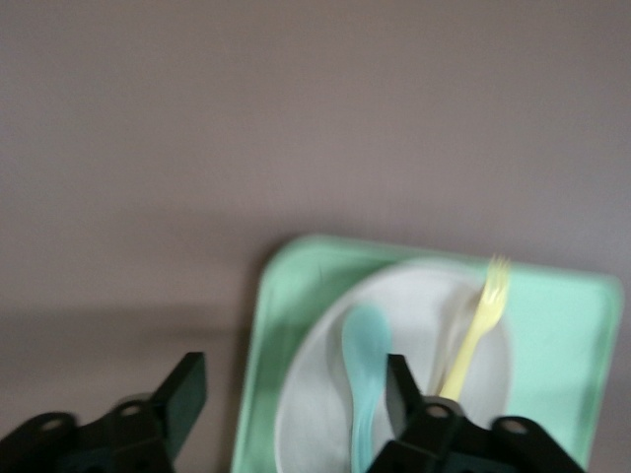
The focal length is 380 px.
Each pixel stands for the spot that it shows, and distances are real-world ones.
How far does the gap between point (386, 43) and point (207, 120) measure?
0.130 metres

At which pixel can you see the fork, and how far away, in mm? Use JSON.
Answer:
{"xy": [478, 320], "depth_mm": 227}

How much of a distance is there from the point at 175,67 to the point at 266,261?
11.7 cm

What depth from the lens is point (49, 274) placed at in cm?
18.6

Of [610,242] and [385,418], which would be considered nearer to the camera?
[385,418]

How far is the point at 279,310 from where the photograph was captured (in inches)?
8.52

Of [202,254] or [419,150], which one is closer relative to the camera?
[202,254]

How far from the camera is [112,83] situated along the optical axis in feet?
0.616

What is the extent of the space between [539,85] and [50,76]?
337mm

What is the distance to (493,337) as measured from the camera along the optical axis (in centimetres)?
23.8

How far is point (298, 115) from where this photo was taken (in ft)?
0.756

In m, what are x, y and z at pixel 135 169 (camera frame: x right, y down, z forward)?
(-0.095, -0.037, 0.197)

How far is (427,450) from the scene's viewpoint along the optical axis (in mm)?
88

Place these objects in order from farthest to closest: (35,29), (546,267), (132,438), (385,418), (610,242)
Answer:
(610,242) → (546,267) → (385,418) → (35,29) → (132,438)

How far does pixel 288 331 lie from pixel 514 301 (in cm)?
15.2

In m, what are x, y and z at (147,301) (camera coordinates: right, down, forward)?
(-0.093, 0.033, 0.207)

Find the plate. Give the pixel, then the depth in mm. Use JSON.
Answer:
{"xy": [414, 305], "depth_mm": 222}

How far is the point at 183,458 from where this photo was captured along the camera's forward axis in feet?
0.742

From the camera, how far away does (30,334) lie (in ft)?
0.610
